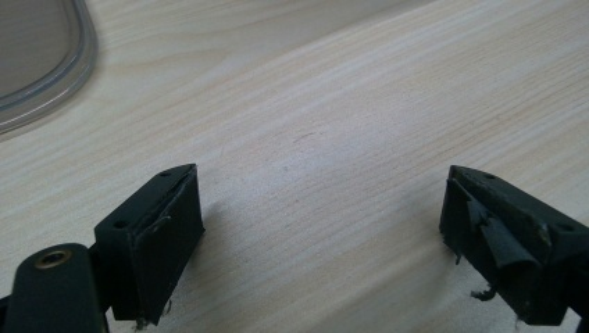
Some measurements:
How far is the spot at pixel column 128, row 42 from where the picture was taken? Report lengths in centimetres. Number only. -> 14.5
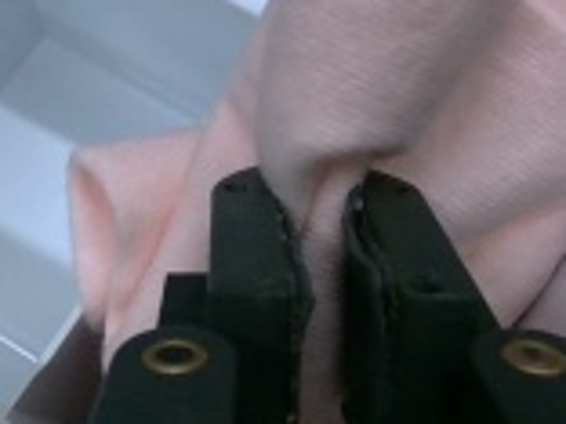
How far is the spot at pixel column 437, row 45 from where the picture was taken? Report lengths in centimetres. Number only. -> 8.7
